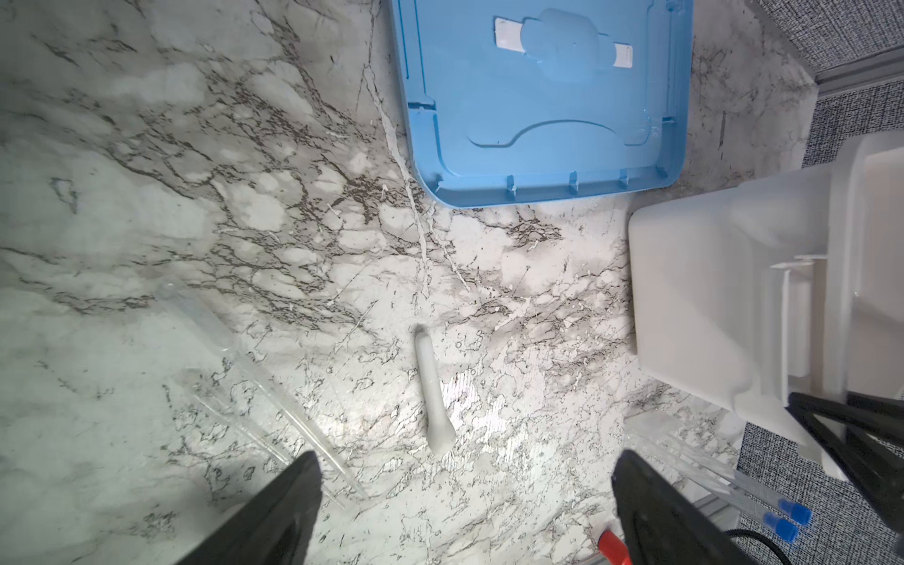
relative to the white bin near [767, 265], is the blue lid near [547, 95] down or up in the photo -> up
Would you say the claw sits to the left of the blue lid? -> Yes.
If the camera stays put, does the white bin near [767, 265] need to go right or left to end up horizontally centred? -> left
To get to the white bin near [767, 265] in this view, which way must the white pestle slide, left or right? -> right
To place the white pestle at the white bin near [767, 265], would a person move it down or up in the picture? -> up
